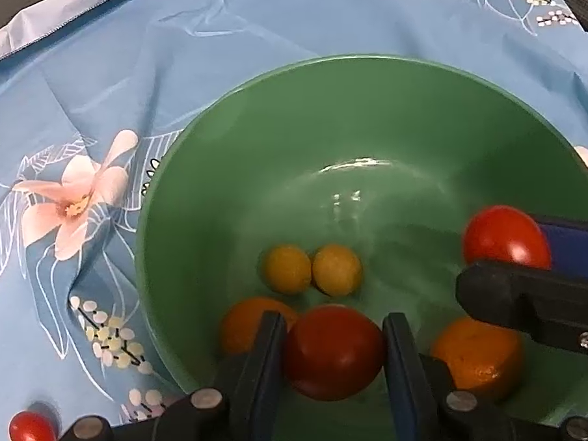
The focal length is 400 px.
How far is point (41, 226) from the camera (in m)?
0.197
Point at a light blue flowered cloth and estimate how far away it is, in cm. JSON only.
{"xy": [21, 190], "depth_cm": 20.5}
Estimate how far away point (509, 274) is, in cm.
9.3
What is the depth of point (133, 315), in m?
0.178
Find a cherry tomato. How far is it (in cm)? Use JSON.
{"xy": [32, 434], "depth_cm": 14.1}
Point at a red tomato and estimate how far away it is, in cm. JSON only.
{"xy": [335, 349], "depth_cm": 10.3}
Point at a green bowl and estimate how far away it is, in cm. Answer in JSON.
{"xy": [375, 155], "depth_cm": 24.5}
